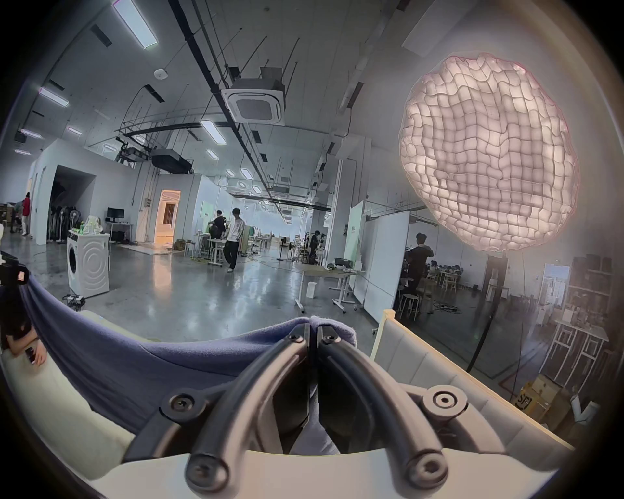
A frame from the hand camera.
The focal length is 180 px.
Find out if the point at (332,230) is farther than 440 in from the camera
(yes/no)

No.

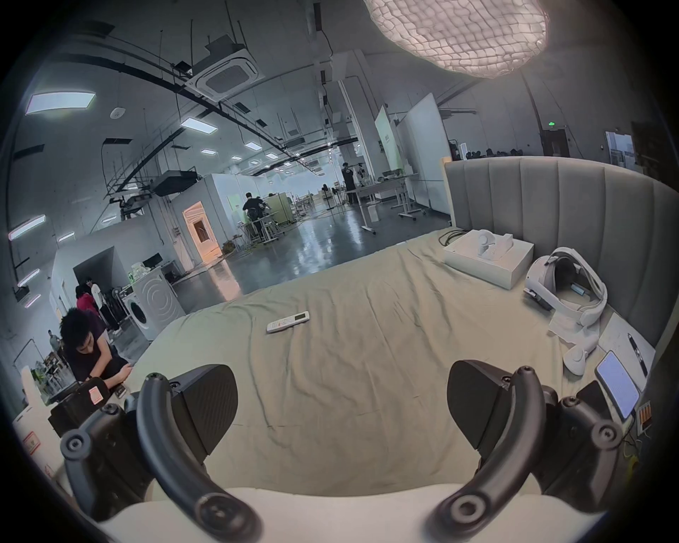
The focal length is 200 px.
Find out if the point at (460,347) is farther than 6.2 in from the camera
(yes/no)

Yes.

